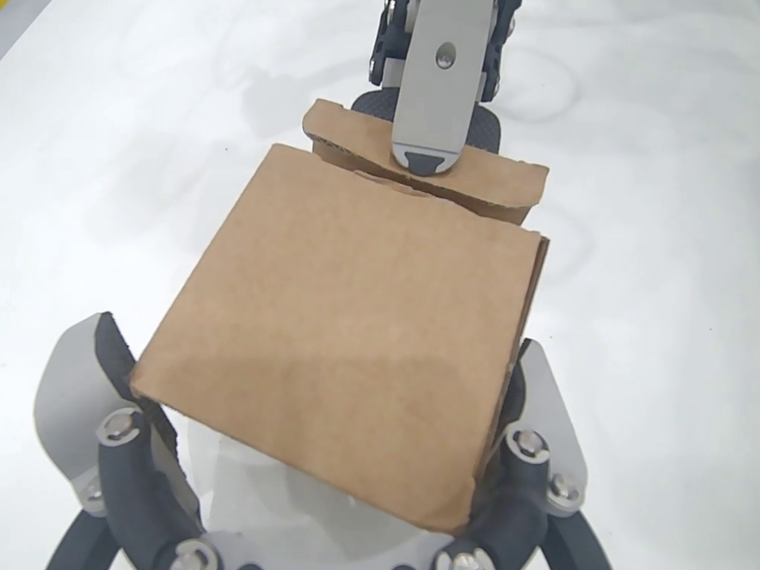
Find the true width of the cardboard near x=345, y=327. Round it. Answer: It's about 9 cm across.
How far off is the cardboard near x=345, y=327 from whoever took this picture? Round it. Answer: Looks like 9 cm.
